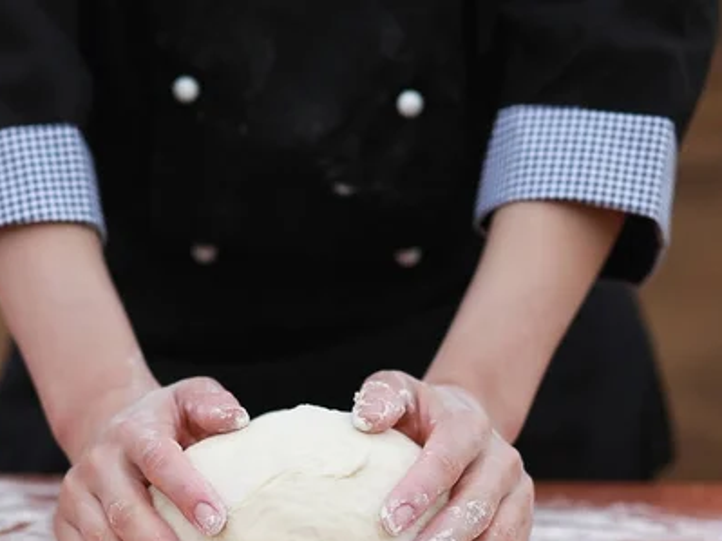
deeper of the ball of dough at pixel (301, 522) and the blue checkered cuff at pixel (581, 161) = The blue checkered cuff
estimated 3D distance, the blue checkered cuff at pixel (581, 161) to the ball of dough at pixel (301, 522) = 27.7 centimeters
